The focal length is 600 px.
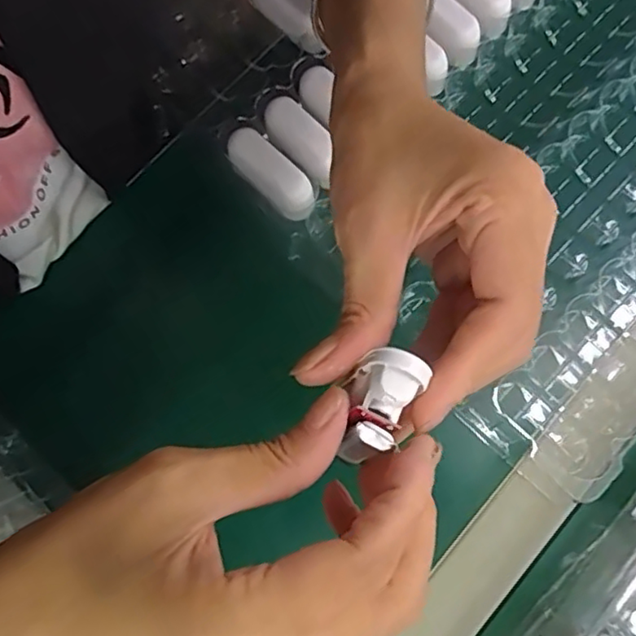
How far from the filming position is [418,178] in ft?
0.642

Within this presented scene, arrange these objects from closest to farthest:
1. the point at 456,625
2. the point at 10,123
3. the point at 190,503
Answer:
the point at 190,503
the point at 10,123
the point at 456,625

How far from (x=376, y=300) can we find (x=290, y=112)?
22.4 centimetres

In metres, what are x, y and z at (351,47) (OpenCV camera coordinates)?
(0.014, -0.106, 0.242)

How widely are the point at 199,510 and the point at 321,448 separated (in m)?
0.039

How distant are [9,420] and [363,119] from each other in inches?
10.54

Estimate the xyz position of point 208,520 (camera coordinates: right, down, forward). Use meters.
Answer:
(-0.030, 0.056, 0.165)

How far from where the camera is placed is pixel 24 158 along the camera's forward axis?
11.39 inches

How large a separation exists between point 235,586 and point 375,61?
0.190m

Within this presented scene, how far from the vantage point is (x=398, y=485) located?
16.5 cm

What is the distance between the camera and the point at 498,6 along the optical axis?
39.8cm

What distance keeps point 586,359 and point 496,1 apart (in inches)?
9.41

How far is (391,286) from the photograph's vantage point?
7.64 inches

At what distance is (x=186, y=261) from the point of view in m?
0.443

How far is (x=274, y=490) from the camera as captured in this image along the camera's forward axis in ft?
0.572

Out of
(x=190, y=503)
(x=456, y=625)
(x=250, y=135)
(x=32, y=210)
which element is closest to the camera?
(x=190, y=503)

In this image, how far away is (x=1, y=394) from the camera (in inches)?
13.84

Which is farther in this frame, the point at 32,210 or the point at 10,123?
the point at 32,210

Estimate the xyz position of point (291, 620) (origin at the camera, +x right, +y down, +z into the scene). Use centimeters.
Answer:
(-0.6, 7.3, 14.2)

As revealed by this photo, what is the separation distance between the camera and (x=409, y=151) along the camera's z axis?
0.202m

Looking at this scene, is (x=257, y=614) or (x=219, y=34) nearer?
(x=257, y=614)

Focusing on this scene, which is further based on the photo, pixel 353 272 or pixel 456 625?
pixel 456 625
